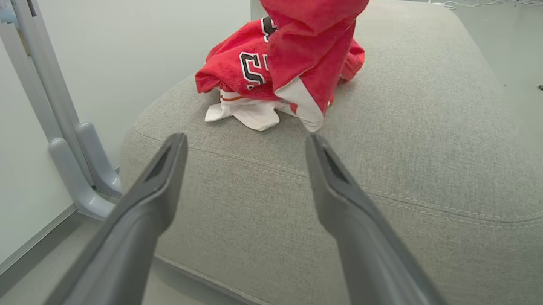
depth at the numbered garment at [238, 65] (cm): 33.9
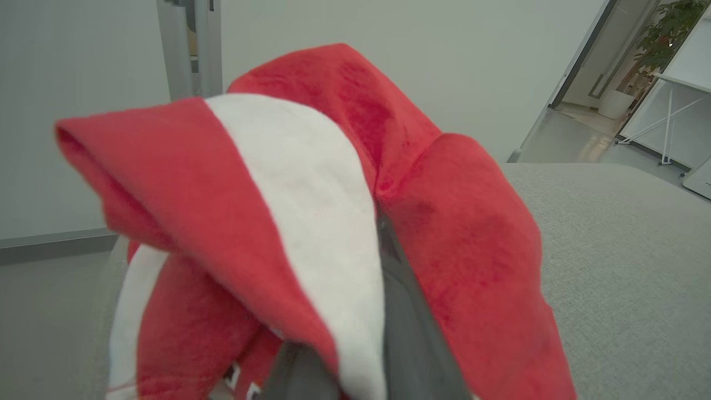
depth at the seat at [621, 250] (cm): 24.6
